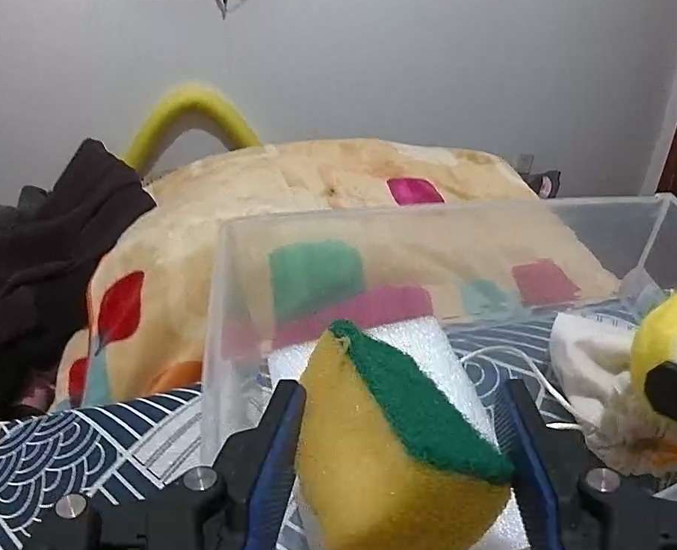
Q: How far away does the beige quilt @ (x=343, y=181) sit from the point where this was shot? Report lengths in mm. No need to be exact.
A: 715 mm.
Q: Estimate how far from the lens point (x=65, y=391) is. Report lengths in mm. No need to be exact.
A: 467 mm.
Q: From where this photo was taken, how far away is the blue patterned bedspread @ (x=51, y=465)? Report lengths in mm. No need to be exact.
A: 178 mm.
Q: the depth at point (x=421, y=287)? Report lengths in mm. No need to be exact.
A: 231 mm.
